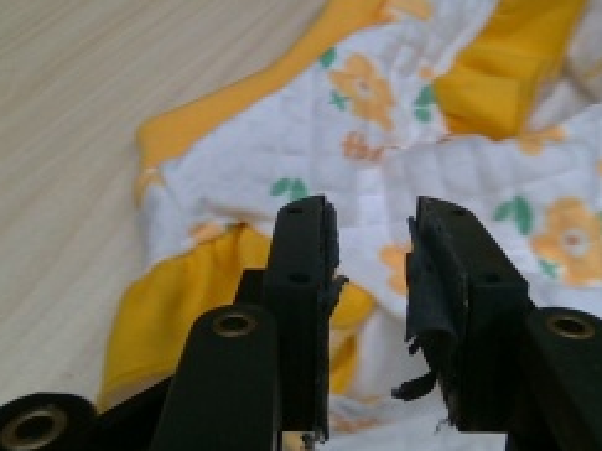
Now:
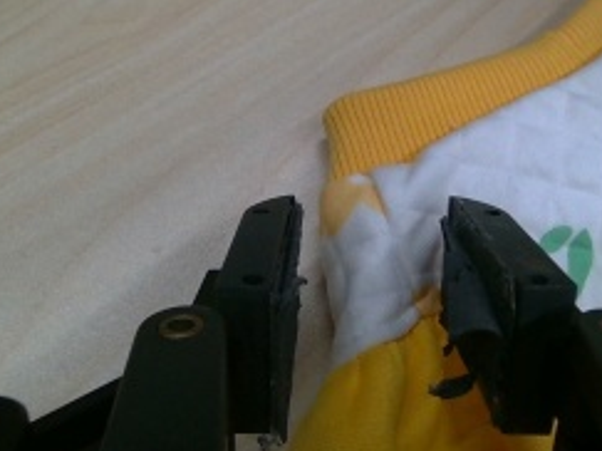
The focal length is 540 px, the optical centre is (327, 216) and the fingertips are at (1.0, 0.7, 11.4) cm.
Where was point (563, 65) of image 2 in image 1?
[283, 79]
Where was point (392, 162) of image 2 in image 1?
[171, 157]
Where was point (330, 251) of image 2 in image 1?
[139, 217]
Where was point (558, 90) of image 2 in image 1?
[274, 95]
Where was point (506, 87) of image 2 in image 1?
[246, 99]
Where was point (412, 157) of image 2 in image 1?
[183, 152]
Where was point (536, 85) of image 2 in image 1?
[262, 94]
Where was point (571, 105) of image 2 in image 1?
[283, 103]
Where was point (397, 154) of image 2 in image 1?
[174, 151]
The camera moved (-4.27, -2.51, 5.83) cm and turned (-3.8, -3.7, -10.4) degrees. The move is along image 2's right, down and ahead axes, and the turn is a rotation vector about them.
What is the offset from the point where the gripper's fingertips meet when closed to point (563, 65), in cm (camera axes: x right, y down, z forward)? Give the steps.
In image 1: (283, 79)
Lens distortion: small
Without the rotation = (283, 79) rotated by (3.8, 3.7, 10.4) degrees = (346, 38)
Disparity in x = 346 - 563 = -217 px
Pixels from centre = 346 - 327 = 19 px
Depth = (focal length * move right - pixels from centre * move ahead) / disparity = (540 * (-4.27) - 19 * 5.83) / (-217) = (-2305.8 - 110.77) / (-217) = -2416.57 / (-217) = 11.1 cm
Right of the camera = (x - centre x) * depth / focal length = (563 - 327) * 11.1 / 540 = 4.9 cm
Down from the camera = (y - centre y) * depth / focal length = (65 - 216) * 11.1 / 540 = -3.1 cm
From the fingertips = (right, down, depth) - fingertips = (4.9, -3.1, 11.1) - (1.0, 0.7, 11.4) = (3.9, -3.8, -0.3) cm
Would the fingertips close on that exact spot? no
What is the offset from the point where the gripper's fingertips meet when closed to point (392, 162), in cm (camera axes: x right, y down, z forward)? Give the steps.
In image 1: (171, 157)
Lens distortion: small
Without the rotation = (171, 157) rotated by (3.8, 3.7, 10.4) degrees = (223, 98)
Disparity in x = 223 - 392 = -169 px
Pixels from centre = 223 - 327 = -104 px
Depth = (focal length * move right - pixels from centre * move ahead) / disparity = (540 * (-4.27) - (-104) * 5.83) / (-169) = (-2305.8 - (-606.32)) / (-169) = -1699.48 / (-169) = 10.1 cm
Right of the camera = (x - centre x) * depth / focal length = (392 - 327) * 10.1 / 540 = 1.2 cm
Down from the camera = (y - centre y) * depth / focal length = (162 - 216) * 10.1 / 540 = -1.0 cm
From the fingertips = (right, down, depth) - fingertips = (1.2, -1.0, 10.1) - (1.0, 0.7, 11.4) = (0.2, -1.7, -1.3) cm
Would the fingertips close on that exact spot? no
